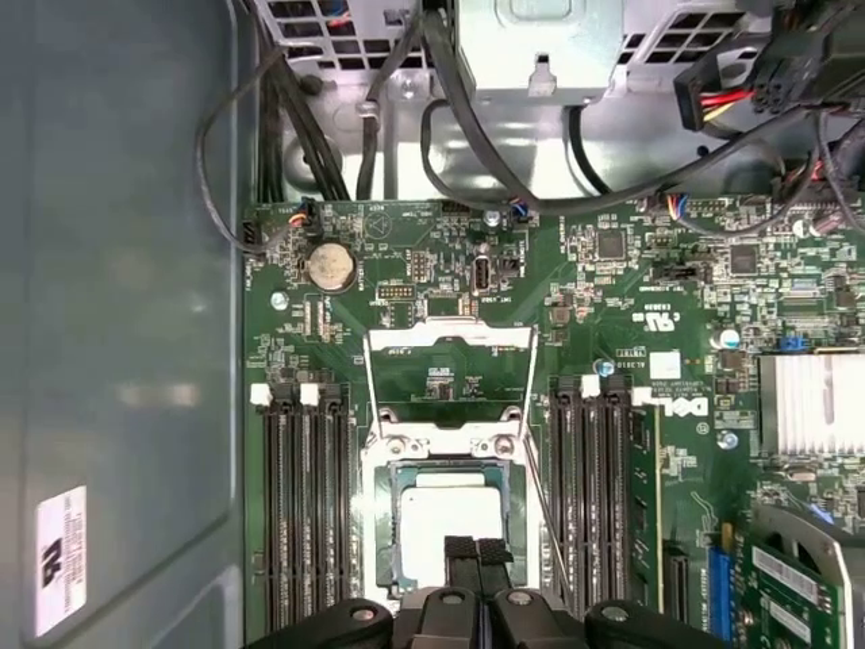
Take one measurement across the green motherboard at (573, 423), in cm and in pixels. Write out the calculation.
Real size ≈ 22.7 cm
Endpoints: (245, 422), (764, 425)
Size in the image = √((764 − 245)² + (425 − 422)²) = 519 px
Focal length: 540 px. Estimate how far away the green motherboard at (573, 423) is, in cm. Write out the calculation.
Depth = focal length × real size / size in the image = 540 × 22.7 / 519 = 23.6 cm
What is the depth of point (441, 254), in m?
0.236
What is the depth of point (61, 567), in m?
0.126
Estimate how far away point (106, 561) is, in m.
0.142
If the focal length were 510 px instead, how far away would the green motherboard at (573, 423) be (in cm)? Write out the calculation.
Depth = focal length × real size / size in the image = 510 × 22.7 / 519 = 22.3 cm
